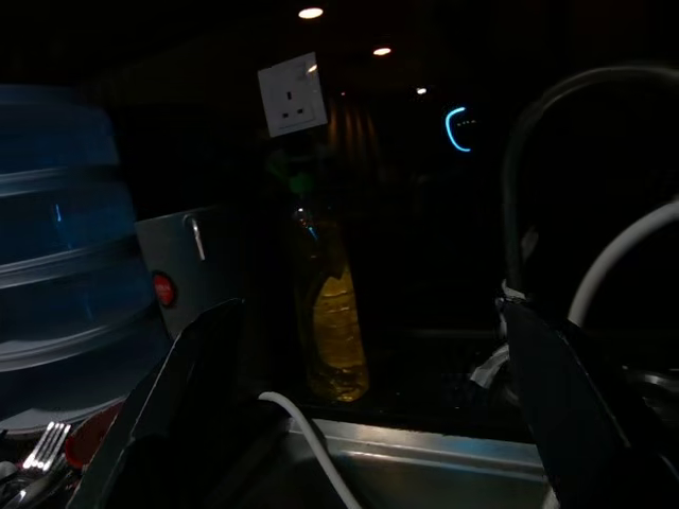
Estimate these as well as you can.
Is the spot at pixel (411, 414) at less than 20 centimetres from the camera?
A: No
B: Yes
A: No

Tell me: the spot at pixel (64, 187) or the spot at pixel (632, 370), which is nearer the camera?
A: the spot at pixel (632, 370)
B: the spot at pixel (64, 187)
A: the spot at pixel (632, 370)

Is the spot at pixel (28, 351) located more distant from the camera compared to the spot at pixel (288, 486)?
A: No
B: Yes
B: Yes

What's the camera's distance to the spot at pixel (28, 273)?
A: 49.9 centimetres
B: 77.6 centimetres
A: 49.9 centimetres

Estimate the camera's range to the spot at pixel (334, 423).
A: 48.1 centimetres
B: 104.2 centimetres
C: 225.8 centimetres
D: 22.2 centimetres
A: 48.1 centimetres

How long would a straight line from the spot at pixel (411, 414) to the spot at pixel (64, 187) be?
A: 48.9 centimetres
B: 27.5 centimetres
A: 48.9 centimetres

